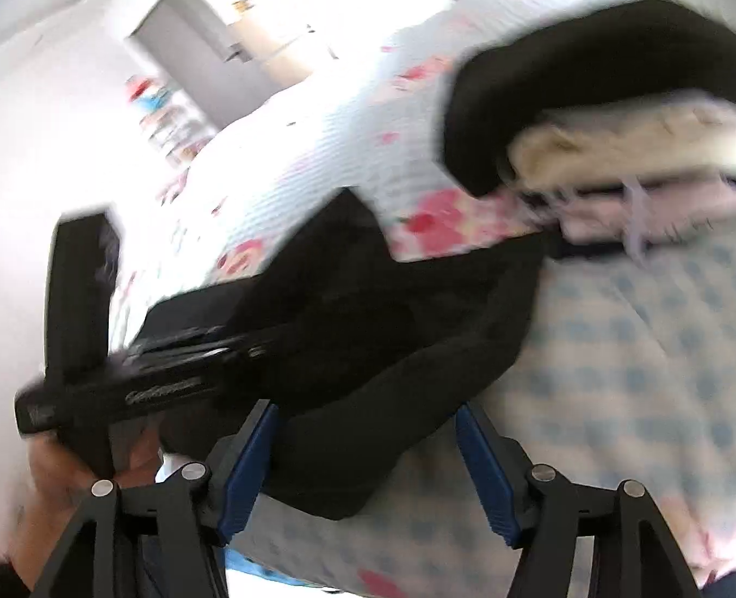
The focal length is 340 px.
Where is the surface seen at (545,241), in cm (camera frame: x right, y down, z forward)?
(12.8, -4.4, 21.7)

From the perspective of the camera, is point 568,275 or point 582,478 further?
point 568,275

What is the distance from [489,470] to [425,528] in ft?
0.355

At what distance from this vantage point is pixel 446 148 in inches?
9.50

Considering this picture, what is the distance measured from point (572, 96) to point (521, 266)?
12.4 centimetres

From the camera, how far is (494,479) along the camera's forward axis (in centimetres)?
7.8

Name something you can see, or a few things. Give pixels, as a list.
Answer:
- grey door (202, 62)

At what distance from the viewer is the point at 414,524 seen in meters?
0.159

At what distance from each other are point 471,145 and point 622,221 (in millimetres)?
122

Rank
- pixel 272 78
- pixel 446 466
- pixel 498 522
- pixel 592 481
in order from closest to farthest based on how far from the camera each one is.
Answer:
1. pixel 498 522
2. pixel 592 481
3. pixel 446 466
4. pixel 272 78

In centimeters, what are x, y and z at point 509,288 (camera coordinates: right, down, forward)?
(8.7, -0.8, 19.6)

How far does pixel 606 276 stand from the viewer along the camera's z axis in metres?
0.186

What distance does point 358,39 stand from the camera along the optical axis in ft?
5.562

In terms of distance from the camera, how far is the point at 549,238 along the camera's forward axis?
0.217 metres

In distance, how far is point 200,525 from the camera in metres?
0.055

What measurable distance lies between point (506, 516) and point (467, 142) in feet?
0.785

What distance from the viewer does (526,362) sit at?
0.186m

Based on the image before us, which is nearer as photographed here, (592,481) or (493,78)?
(592,481)
